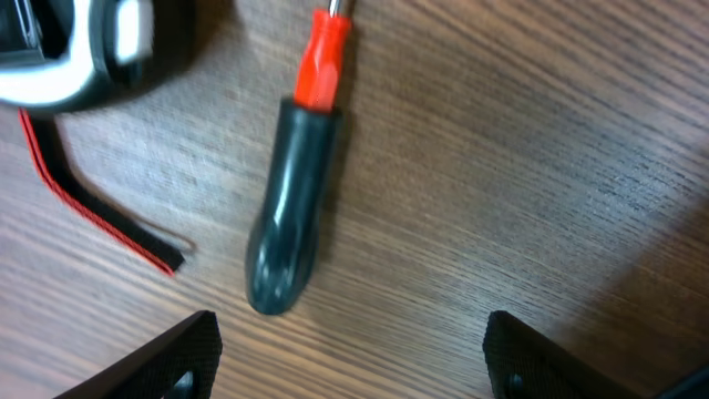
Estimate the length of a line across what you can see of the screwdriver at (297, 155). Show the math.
True size ~ 1.7 cm
Edge pixels: (273, 151), (330, 162)
Apparent size = sqrt((330 - 273)**2 + (162 - 151)**2) = 58 px
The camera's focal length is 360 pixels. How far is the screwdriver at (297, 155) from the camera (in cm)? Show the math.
Depth = focal length * true size / apparent size = 360 * 1.7 / 58 = 10.6 cm
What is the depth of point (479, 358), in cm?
15.5
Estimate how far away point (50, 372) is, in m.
0.181
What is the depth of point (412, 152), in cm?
11.5
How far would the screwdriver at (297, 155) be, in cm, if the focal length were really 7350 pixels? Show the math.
Depth = focal length * true size / apparent size = 7350 * 1.7 / 58 = 215.4 cm
